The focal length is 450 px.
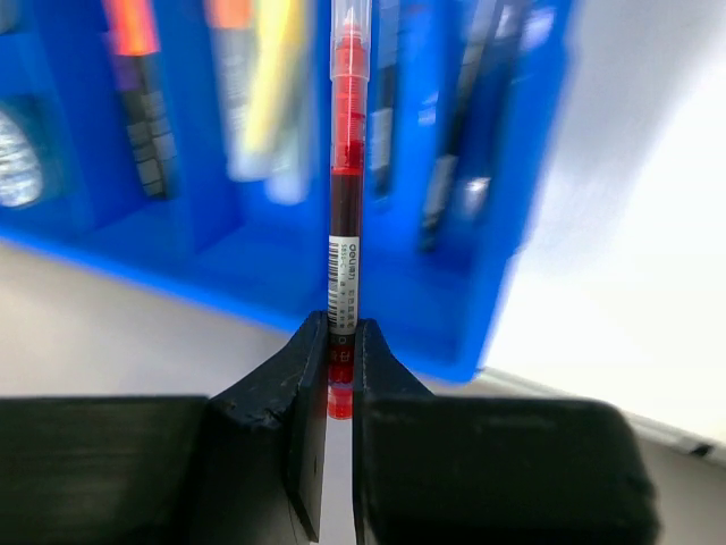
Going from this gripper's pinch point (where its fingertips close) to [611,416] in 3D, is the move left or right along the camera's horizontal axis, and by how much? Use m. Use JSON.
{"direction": "right", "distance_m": 0.025}

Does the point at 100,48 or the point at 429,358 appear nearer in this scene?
the point at 429,358

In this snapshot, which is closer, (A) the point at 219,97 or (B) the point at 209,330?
(A) the point at 219,97

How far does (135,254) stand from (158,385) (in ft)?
0.820

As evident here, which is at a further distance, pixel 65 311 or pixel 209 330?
pixel 65 311

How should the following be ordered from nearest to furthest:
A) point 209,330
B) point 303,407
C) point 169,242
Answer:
point 303,407 < point 169,242 < point 209,330

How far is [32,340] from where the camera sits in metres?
0.526

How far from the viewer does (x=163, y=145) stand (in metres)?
0.277

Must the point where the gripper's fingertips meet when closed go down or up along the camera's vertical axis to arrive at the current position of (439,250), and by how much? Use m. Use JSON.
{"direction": "up", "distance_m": 0.032}

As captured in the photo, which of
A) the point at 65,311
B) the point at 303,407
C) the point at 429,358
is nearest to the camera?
the point at 303,407

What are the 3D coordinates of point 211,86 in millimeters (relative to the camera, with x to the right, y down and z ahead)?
(-83, -103, 241)

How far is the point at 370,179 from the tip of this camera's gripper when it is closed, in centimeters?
12.4

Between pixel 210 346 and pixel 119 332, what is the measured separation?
0.117 m

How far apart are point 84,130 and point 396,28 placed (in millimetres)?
194

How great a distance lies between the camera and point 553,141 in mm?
212

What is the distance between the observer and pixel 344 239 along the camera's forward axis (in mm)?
125

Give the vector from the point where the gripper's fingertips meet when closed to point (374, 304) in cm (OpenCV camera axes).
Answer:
(1.2, -0.2, 8.2)

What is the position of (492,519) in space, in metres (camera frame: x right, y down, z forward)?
(0.009, 0.016, 0.029)

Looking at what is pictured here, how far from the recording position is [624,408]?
0.883 feet

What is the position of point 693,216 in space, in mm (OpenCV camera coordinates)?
(154, -28, 206)

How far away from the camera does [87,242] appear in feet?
0.894

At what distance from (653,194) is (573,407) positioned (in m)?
0.216

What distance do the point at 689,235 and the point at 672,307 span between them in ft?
0.133

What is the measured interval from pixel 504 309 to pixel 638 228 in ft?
0.273

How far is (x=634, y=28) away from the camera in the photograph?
7.12 inches

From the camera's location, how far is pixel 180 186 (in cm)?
24.0

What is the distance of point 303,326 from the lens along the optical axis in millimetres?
132
